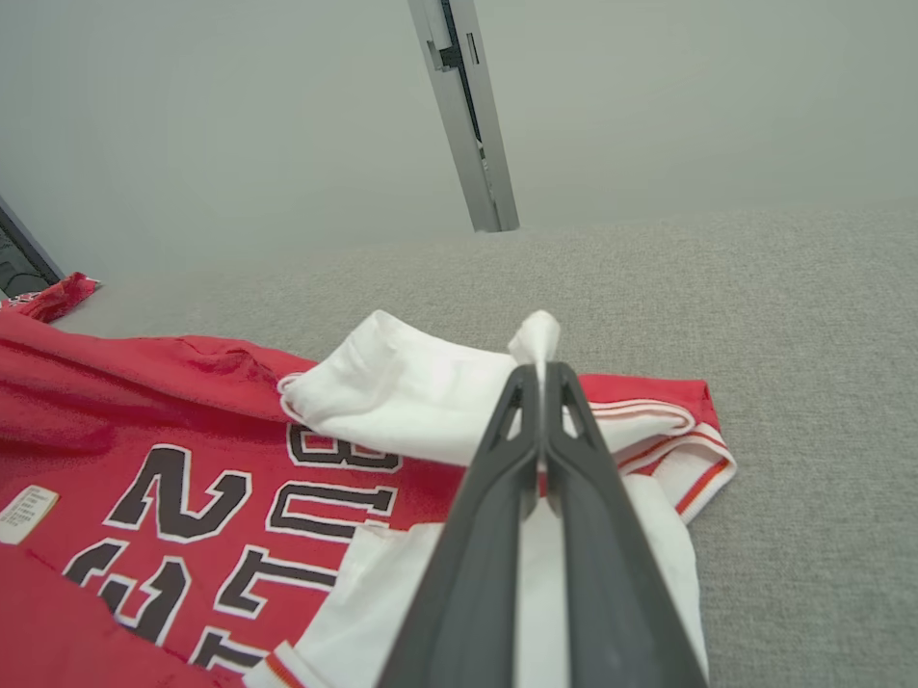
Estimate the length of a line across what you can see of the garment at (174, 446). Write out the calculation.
Actual span ≈ 12.7 cm
Edge pixels: (84, 588), (241, 342)
Span in pixels = √((241 − 84)² + (588 − 342)²) = 292 px
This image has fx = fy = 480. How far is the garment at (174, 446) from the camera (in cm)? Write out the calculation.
Distance = focal length × actual span ÷ span in pixels = 480 × 12.7 ÷ 292 = 20.9 cm
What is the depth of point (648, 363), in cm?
24.4
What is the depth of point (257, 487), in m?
0.224
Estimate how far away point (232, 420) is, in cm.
24.8
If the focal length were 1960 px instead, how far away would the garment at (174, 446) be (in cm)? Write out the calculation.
Distance = focal length × actual span ÷ span in pixels = 1960 × 12.7 ÷ 292 = 85.2 cm
